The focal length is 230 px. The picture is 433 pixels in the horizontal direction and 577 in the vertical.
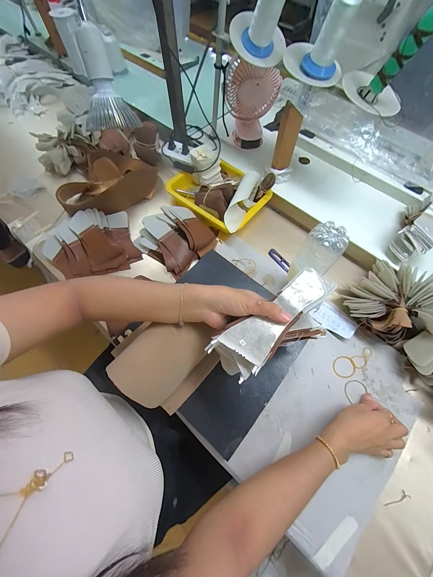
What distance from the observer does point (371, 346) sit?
1.565ft

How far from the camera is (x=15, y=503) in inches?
6.33

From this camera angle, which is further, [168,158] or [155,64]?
[155,64]

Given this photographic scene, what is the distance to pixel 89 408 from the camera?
0.881ft

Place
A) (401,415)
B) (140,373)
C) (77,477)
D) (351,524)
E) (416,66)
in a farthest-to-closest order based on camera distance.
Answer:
(416,66)
(401,415)
(351,524)
(140,373)
(77,477)

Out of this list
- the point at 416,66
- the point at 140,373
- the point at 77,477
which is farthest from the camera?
the point at 416,66

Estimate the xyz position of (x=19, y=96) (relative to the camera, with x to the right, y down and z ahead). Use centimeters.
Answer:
(-70.5, -68.7, 80.8)

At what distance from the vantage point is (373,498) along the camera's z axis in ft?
1.221

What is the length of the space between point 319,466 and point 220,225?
509 mm

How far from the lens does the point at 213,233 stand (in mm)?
604

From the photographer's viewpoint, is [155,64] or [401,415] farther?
[155,64]

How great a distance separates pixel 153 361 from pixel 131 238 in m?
0.384

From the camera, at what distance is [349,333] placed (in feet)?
1.575

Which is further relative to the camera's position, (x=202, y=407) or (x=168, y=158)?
(x=168, y=158)

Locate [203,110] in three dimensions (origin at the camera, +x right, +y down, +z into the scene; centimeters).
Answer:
(-3.9, -54.8, 69.3)

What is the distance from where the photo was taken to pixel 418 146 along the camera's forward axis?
2.305ft

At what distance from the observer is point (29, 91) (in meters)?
0.820

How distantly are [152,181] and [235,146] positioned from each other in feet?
0.941

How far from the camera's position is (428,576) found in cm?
33.7

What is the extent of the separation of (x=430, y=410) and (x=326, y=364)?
0.647 feet

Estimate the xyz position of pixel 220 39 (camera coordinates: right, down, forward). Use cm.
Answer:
(1.0, -56.6, 51.3)

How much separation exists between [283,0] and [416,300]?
0.617 metres

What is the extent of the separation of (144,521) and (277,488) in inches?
7.95
